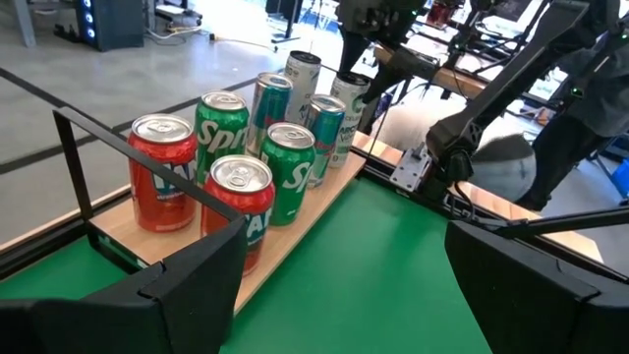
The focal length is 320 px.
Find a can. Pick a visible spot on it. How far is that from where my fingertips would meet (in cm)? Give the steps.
Where the fingertips would meet: pixel (347, 235), depth ≈ 11.0 cm
Can: pixel (287, 153), depth ≈ 35.3 cm
Ahead = object depth - fingertip depth = 35.3 - 11.0 = 24.3 cm
Right of the fingertips ≈ -4.3 cm
Down from the fingertips ≈ -4.8 cm
Total distance = sqrt(ahead^2 + right^2 + down^2) = sqrt(24.3^2 + (-4.3)^2 + (-4.8)^2) = 25.1 cm
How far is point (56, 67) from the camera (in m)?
2.587
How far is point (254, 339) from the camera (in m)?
0.349
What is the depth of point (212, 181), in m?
0.279
